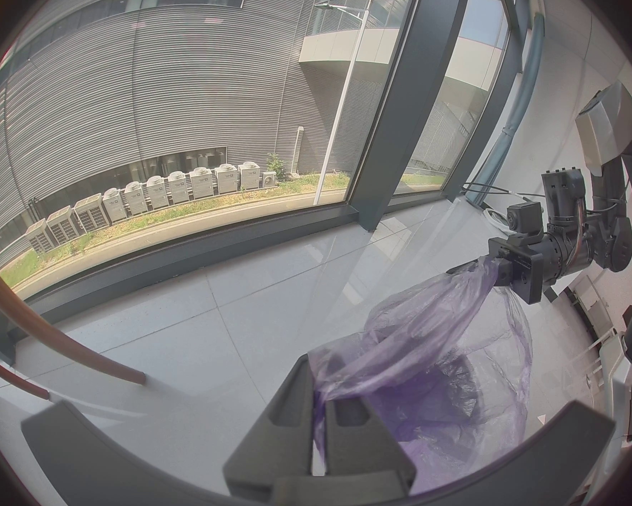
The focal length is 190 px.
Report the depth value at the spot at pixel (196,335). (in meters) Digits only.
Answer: 0.348
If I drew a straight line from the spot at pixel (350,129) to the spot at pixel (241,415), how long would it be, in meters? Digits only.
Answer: 0.842
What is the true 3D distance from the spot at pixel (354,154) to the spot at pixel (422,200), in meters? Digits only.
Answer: 0.828
